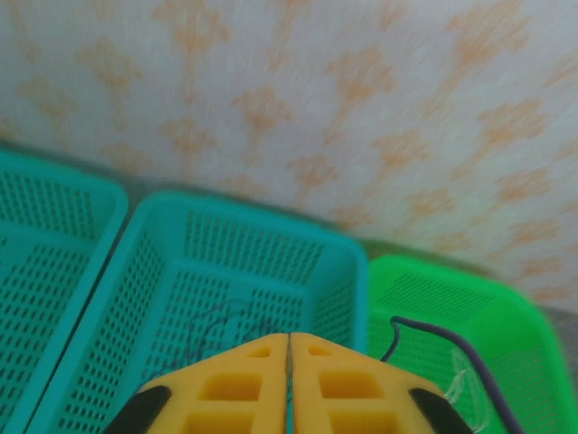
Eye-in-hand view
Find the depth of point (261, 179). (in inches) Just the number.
16.3
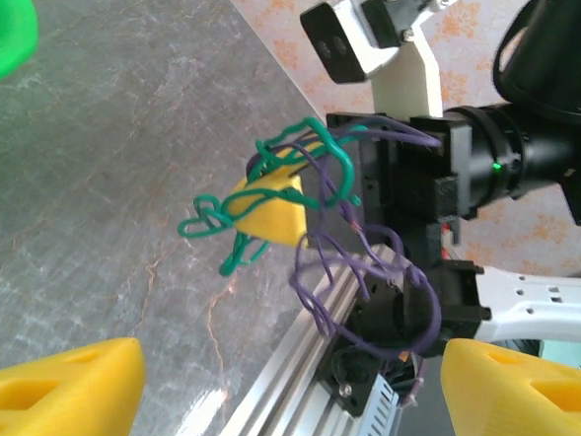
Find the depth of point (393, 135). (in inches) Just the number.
6.7
